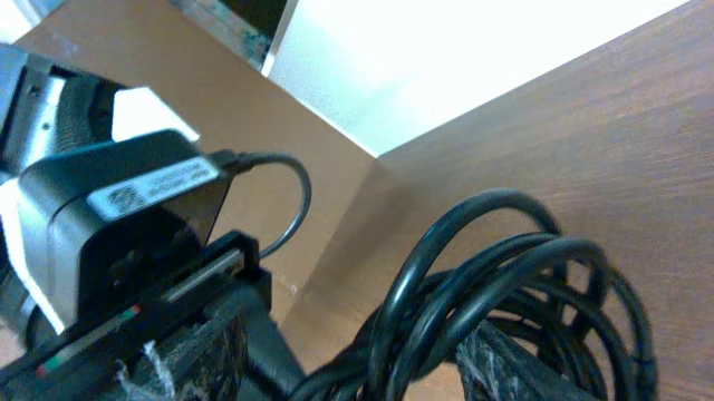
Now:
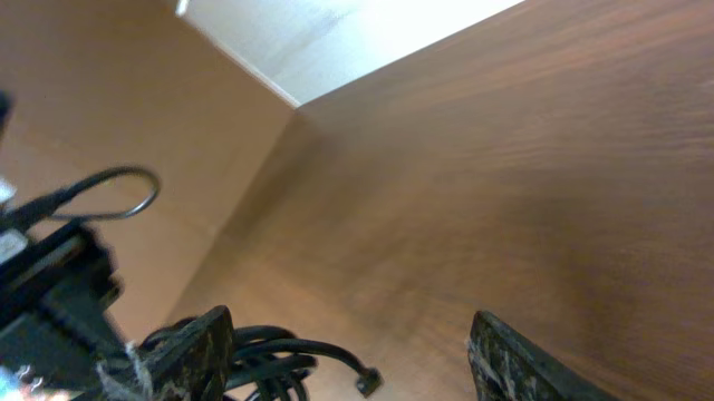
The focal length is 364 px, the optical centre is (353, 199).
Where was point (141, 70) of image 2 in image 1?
[227, 129]
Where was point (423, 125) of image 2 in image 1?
[569, 152]
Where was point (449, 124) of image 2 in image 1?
[613, 146]
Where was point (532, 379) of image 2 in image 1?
on the gripper
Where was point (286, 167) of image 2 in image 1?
[374, 217]
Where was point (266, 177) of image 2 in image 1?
[350, 229]
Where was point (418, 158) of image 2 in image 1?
[577, 190]
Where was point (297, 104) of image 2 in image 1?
[374, 155]
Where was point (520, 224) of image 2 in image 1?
out of view
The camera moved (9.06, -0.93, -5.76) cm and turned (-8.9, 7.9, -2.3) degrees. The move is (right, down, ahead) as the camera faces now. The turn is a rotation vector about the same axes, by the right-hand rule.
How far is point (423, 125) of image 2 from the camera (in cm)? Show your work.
In image 1: (569, 152)
Lens distortion: small
Corrected for the turn = (569, 152) rotated by (8.9, -7.9, 2.3) degrees = (514, 106)
Shift in x = 514 − 423 = 91 px
Pixels from centre = 514 − 353 = 161 px
Depth = (focal length × move right − pixels from centre × move ahead) / shift = (364 × 9.06 − 161 × (-5.76)) / 91 = (3297.84 − (-927.36)) / 91 = 4225.2 / 91 = 46.4 cm
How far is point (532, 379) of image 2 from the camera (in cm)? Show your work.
In image 1: it moves with the camera, so can't triangulate
Depth by eye ≈ 6.4 cm
